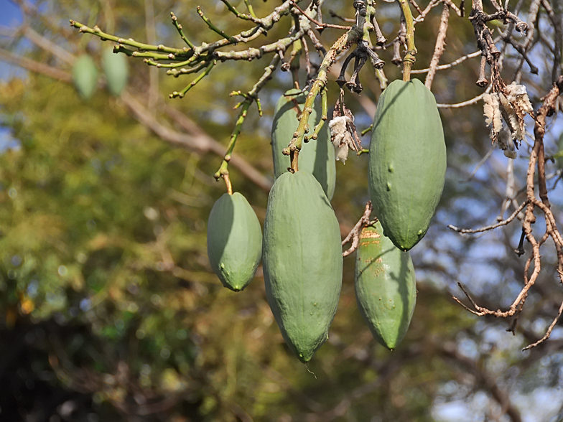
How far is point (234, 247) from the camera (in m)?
1.651
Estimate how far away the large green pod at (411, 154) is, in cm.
152.0
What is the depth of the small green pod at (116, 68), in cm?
458.9
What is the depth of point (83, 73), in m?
4.654
